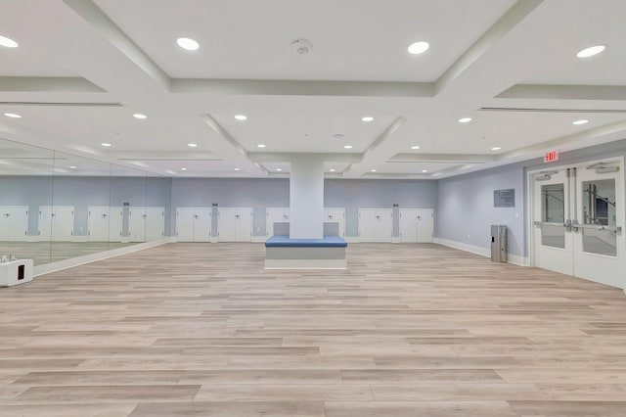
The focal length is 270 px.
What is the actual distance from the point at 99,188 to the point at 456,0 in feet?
32.4

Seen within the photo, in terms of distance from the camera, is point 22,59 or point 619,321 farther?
point 619,321

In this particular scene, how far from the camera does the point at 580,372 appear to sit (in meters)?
2.23

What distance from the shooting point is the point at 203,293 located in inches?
171

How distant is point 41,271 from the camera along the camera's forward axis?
5.63m

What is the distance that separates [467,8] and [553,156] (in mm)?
5537

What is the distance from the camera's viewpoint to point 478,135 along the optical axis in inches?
201

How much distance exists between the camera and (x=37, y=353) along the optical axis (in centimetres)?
246

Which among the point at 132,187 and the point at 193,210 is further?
the point at 193,210

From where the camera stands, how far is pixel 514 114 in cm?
385

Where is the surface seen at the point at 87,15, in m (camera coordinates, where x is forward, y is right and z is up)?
(1.86, -1.55, 1.33)

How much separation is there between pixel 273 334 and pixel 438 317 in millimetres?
2060

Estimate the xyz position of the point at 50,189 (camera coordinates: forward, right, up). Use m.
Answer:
(6.48, -6.30, 0.46)

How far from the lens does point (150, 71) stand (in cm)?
261

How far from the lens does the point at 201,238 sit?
11.3 m

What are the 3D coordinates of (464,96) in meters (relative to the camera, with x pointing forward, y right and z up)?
(3.00, 1.68, 1.24)

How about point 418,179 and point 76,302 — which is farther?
point 418,179

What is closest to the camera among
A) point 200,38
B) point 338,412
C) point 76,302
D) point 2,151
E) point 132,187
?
point 338,412

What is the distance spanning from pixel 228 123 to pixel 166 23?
2.45m

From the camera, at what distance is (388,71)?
281cm

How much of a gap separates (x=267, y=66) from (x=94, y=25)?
53.8 inches

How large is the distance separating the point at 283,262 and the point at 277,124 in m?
3.02

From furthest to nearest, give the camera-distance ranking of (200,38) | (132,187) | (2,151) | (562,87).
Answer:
1. (132,187)
2. (2,151)
3. (562,87)
4. (200,38)
